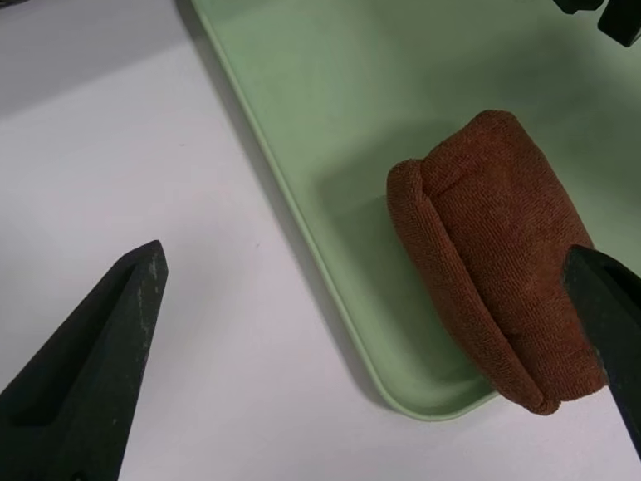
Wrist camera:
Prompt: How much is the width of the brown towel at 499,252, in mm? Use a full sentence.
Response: Width-wise, the brown towel at 499,252 comes in at 73 mm.

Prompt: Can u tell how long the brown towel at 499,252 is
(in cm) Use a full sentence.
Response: In real life, the brown towel at 499,252 is about 12.0 cm long.

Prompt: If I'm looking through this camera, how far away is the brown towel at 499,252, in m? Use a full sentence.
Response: Looking through the camera, the brown towel at 499,252 is about 0.217 m away.

